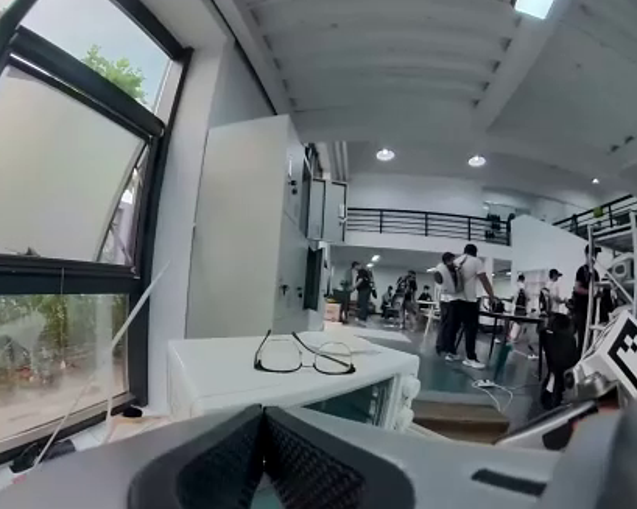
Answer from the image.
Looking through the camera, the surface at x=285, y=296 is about 102.0 centimeters away.
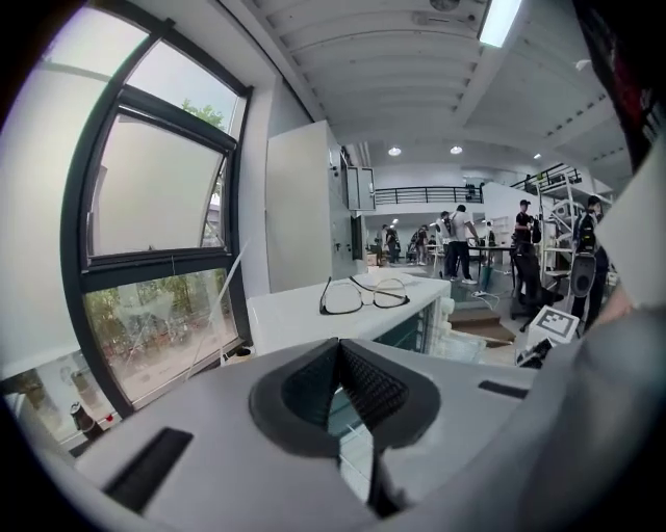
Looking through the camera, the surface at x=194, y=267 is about 69.5 centimeters away.
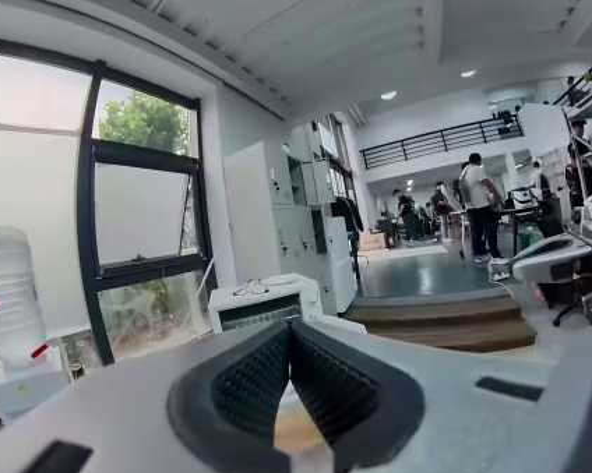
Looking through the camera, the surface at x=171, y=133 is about 152.0 centimeters away.
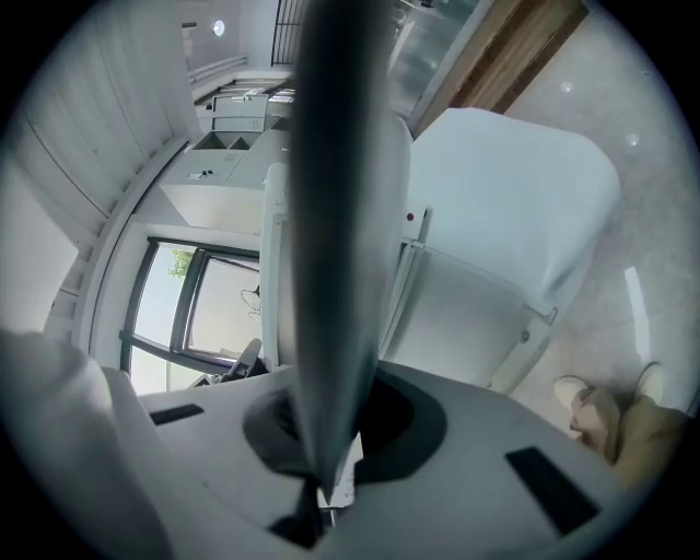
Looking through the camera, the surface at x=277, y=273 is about 25.9 centimeters away.
